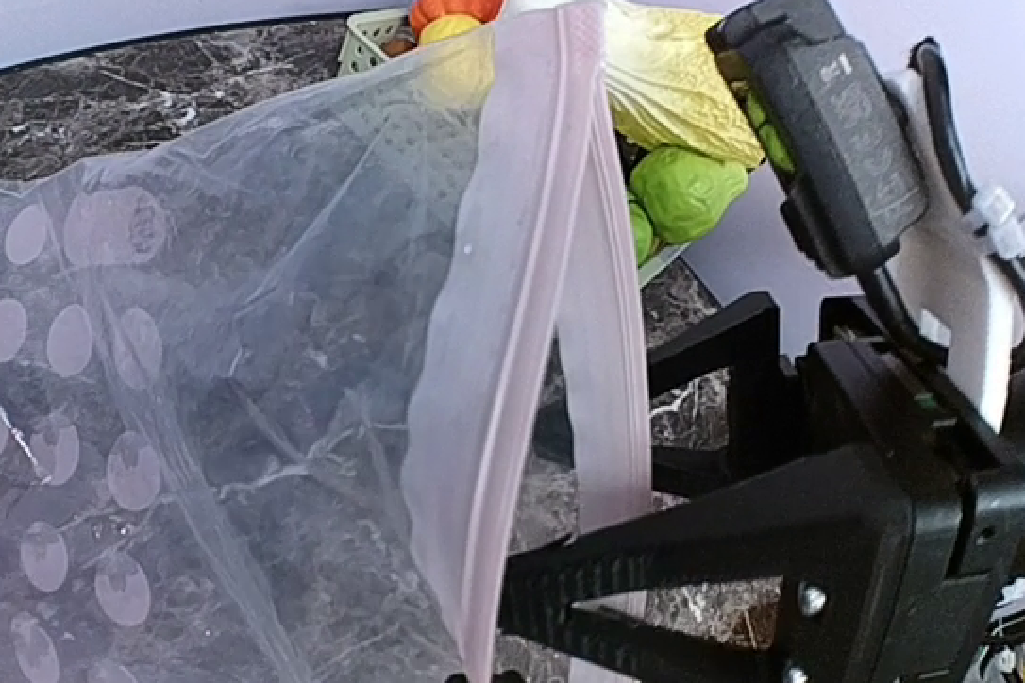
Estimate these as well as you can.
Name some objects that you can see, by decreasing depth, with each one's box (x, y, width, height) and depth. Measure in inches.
- light green plastic basket: [338, 8, 349, 279], 17.5 in
- green cabbage: [629, 204, 26, 62], 16.7 in
- yellow fruit: [419, 13, 62, 32], 16.3 in
- green cabbage: [630, 147, 118, 98], 16.2 in

